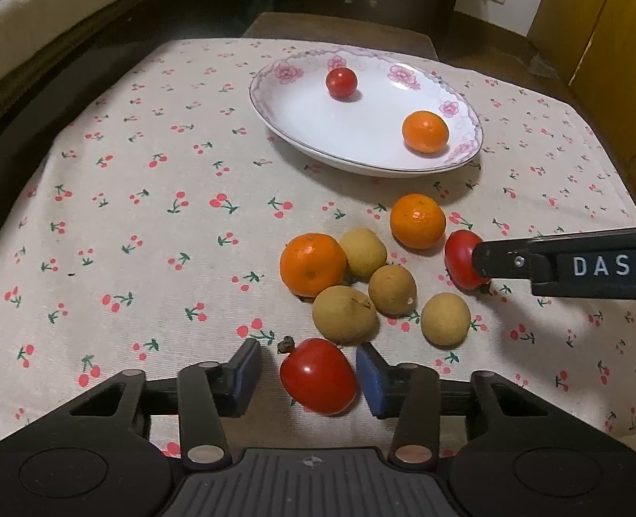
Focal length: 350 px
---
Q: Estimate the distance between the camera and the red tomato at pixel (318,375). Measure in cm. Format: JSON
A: {"estimate_cm": 14.2}
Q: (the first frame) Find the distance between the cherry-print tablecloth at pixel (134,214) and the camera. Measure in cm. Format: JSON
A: {"estimate_cm": 20.5}
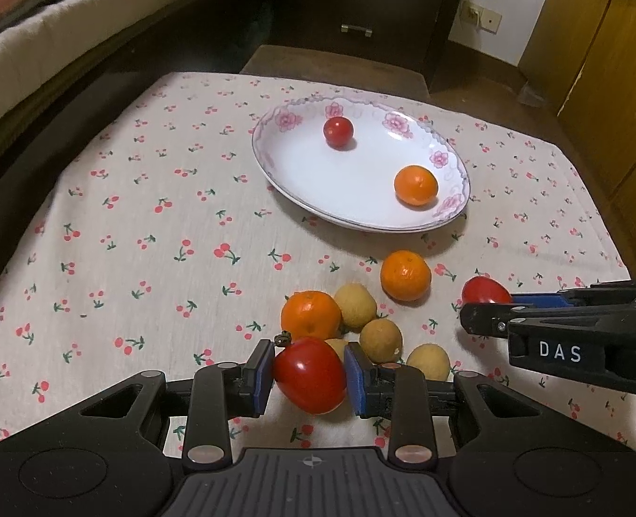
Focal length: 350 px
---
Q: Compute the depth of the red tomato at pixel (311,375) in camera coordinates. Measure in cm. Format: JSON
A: {"estimate_cm": 13.5}
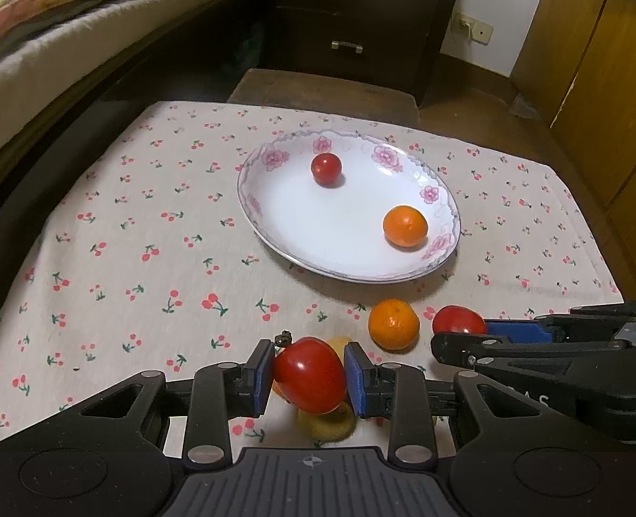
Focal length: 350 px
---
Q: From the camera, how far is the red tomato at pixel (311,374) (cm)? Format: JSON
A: {"estimate_cm": 13.5}
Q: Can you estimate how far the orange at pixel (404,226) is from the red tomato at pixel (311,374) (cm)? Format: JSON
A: {"estimate_cm": 16.4}
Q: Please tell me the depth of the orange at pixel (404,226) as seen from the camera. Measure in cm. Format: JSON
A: {"estimate_cm": 26.6}
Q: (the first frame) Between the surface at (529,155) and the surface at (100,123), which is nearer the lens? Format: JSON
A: {"estimate": "surface at (100,123)"}
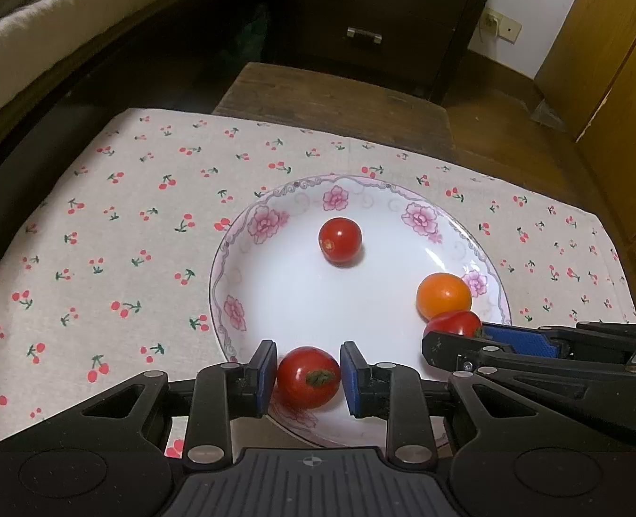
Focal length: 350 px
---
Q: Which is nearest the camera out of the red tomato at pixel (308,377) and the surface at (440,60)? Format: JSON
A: {"estimate": "red tomato at pixel (308,377)"}
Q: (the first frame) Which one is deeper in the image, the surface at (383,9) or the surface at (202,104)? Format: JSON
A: {"estimate": "surface at (383,9)"}
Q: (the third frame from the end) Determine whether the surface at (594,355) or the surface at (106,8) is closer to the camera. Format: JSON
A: {"estimate": "surface at (594,355)"}
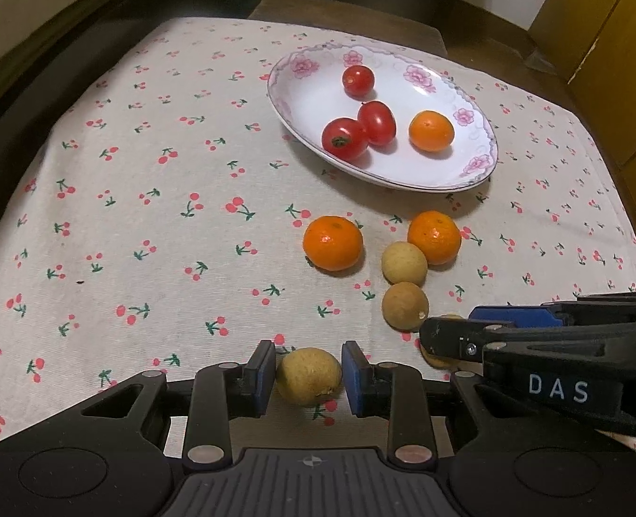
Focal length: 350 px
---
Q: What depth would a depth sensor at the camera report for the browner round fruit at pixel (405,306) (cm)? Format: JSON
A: {"estimate_cm": 18.1}
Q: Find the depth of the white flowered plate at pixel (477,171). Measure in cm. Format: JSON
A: {"estimate_cm": 23.0}
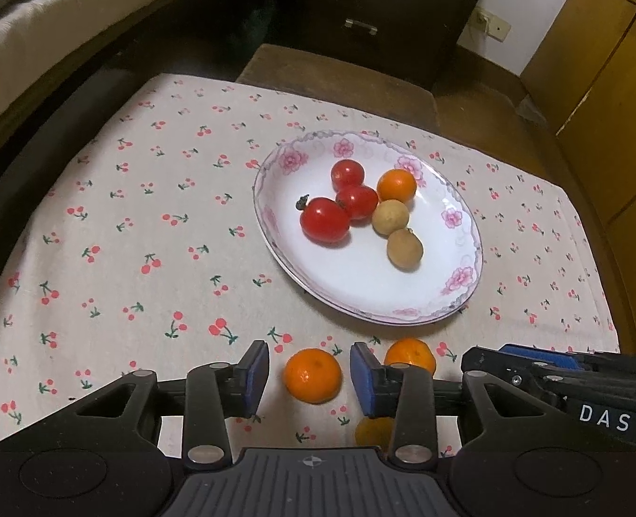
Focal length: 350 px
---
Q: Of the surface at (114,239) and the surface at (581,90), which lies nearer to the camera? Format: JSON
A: {"estimate": "surface at (114,239)"}
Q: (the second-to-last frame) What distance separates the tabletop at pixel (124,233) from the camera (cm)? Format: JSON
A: {"estimate_cm": 18.9}
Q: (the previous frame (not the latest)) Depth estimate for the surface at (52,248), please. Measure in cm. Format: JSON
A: {"estimate_cm": 16.7}
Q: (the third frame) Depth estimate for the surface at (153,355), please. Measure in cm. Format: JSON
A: {"estimate_cm": 20.2}
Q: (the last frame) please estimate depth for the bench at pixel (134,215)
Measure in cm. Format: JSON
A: {"estimate_cm": 23.6}
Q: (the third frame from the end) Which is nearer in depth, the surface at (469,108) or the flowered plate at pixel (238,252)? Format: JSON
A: {"estimate": "flowered plate at pixel (238,252)"}
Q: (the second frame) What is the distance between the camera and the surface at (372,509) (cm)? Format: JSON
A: {"estimate_cm": 4.6}
